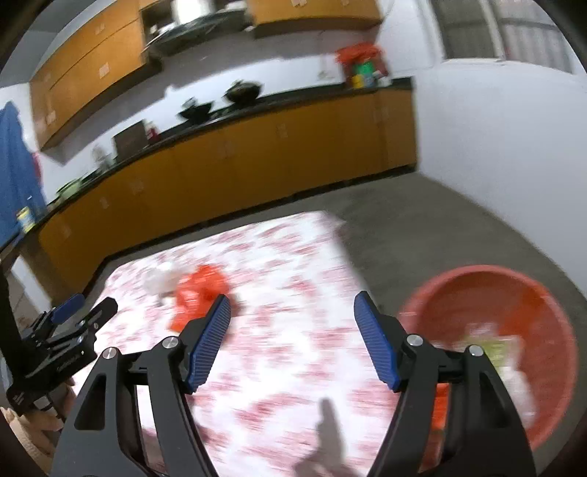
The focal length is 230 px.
Would you say the point at column 327, row 207 lies more than 1.2 m from where the camera is? True or false?
true
What's the distance between the point at column 396, row 215 and the point at column 327, row 207? (Unit: metres)
0.50
Say which is more distant from the camera: the point at column 284, row 96 or the point at column 396, row 215.
point at column 284, row 96
Give me the range from the camera to the point at column 201, row 197. (Unit: metres)
1.59
What is the true 3D distance from the point at column 201, row 197 to the point at column 330, row 170? (Unit: metres)
1.00
I need the actual distance from the point at column 409, row 185 to the point at column 284, row 96, not the on-screen one. (Unit: metres)
1.34
Which is nearer to us in this shot, the point at column 330, row 170 or the point at column 418, row 299?
point at column 418, row 299
How far from the camera would you say the point at column 409, row 185 is? (Unit: metres)
1.61
